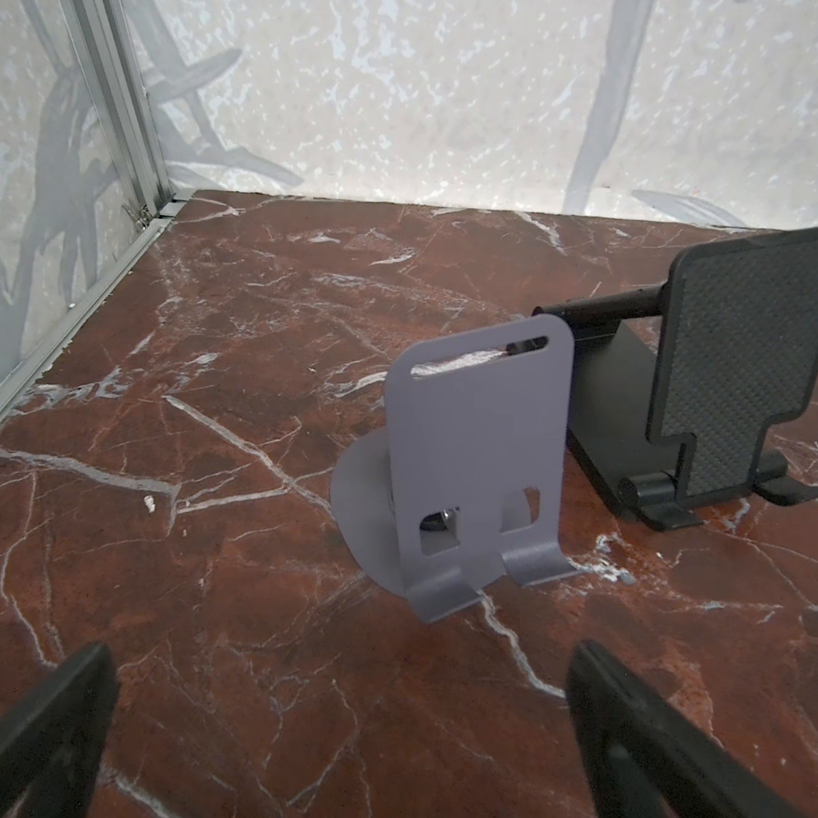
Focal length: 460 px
What's the hand-relative offset to the grey stand located at (469, 447)?
[A] 0.040 m to the left, 0.015 m up, 0.057 m forward
[B] 0.040 m to the right, 0.015 m up, 0.057 m forward
-> B
How far to go forward till I'm level with the black stand located at (669, 418)?
[A] 0.086 m
[B] 0.050 m
[C] 0.017 m
[D] 0.029 m
-> A
The black stand located at (669, 418) — how much sideways and how much up or down to line up?
[A] 0.122 m to the left, 0.009 m up
[B] 0.122 m to the right, 0.009 m up
-> B
